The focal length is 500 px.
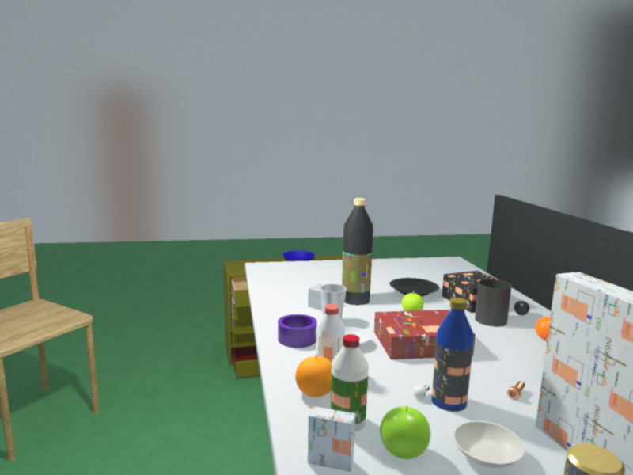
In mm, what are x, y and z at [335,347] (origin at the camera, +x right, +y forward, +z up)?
(41, 1063, -232)

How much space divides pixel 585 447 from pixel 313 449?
38.8 centimetres

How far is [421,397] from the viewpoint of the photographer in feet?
3.243

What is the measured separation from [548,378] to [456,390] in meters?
0.164

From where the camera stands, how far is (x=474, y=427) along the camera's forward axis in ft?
2.882

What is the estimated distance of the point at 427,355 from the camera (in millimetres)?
1170

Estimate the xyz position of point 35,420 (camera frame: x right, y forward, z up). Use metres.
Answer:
(-1.238, 2.214, -0.806)

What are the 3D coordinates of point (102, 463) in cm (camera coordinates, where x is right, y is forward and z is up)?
(-83.1, 195.4, -87.7)

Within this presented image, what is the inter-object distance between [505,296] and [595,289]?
0.573 meters

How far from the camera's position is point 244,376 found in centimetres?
259.7

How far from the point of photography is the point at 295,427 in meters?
0.901

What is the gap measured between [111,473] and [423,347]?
1.412 metres

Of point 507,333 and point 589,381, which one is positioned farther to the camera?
point 507,333

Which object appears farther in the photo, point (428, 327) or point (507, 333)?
point (507, 333)

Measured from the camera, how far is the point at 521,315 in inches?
56.82

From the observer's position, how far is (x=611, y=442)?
30.18 inches

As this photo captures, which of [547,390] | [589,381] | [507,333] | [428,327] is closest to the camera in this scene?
[589,381]

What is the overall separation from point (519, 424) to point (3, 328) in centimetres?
199.4

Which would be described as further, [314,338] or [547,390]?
[314,338]

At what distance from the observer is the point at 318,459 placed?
80.0 cm

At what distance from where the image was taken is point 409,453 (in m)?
0.794

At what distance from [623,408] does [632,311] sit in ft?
0.486

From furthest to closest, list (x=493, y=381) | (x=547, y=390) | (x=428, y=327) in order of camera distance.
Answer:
(x=428, y=327), (x=493, y=381), (x=547, y=390)
